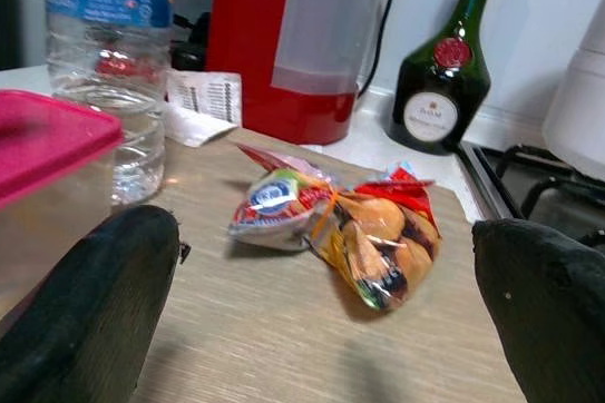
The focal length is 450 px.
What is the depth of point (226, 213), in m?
0.276
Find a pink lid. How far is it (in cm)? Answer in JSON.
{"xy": [5, 143], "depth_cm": 15.3}
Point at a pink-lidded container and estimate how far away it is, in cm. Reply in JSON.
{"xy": [25, 157], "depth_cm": 14.6}
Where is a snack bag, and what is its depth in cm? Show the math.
Position in the image: (373, 229)
Edge pixels: (234, 217), (439, 245)
Span in the image = √((439 - 234)² + (245 - 217)²) = 207 px
True span ≈ 10.9 cm
Depth = focal length × true span / span in the image = 450 × 10.9 / 207 = 23.7 cm
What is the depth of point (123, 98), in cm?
23.1
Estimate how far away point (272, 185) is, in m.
0.228
